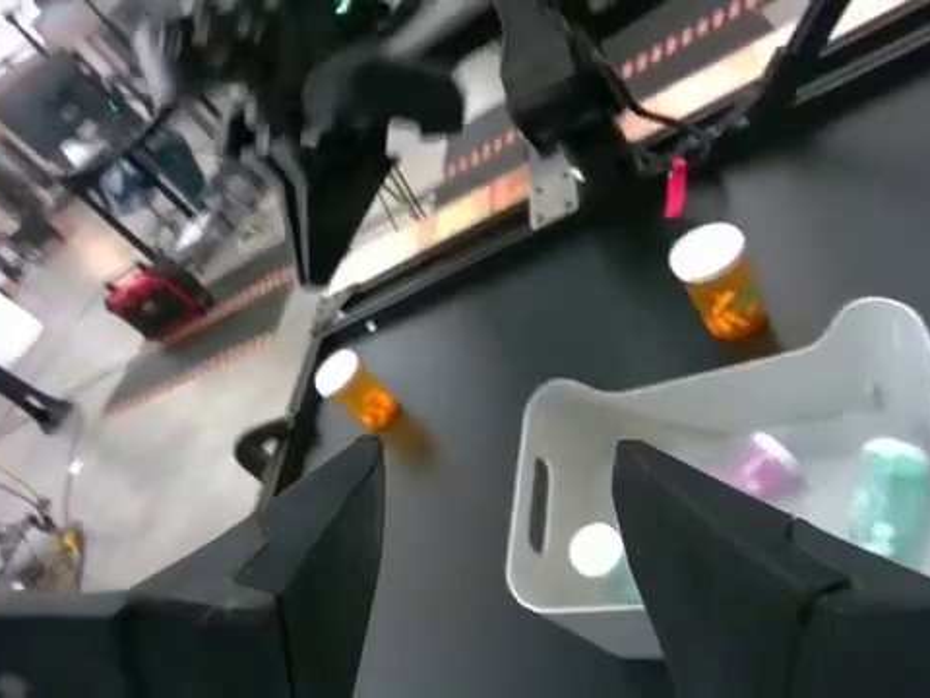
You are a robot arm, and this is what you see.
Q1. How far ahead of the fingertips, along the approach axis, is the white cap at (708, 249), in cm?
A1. Roughly 29.1 cm ahead of the tips.

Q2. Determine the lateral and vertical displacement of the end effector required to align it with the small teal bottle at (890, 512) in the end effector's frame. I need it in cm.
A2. Move 19.2 cm right and 10.9 cm down.

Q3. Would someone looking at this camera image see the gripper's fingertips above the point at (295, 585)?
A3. Yes.

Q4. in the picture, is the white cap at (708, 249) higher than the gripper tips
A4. Yes.

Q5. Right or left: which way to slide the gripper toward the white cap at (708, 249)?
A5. right

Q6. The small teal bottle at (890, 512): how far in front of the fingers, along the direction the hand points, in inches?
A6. That'd be 5.7 in.

